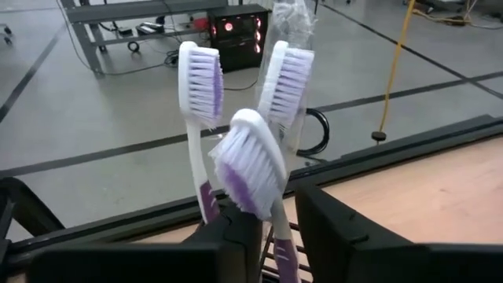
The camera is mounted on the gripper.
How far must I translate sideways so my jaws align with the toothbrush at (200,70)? 3.1cm to the left to line up with the toothbrush at (200,70).
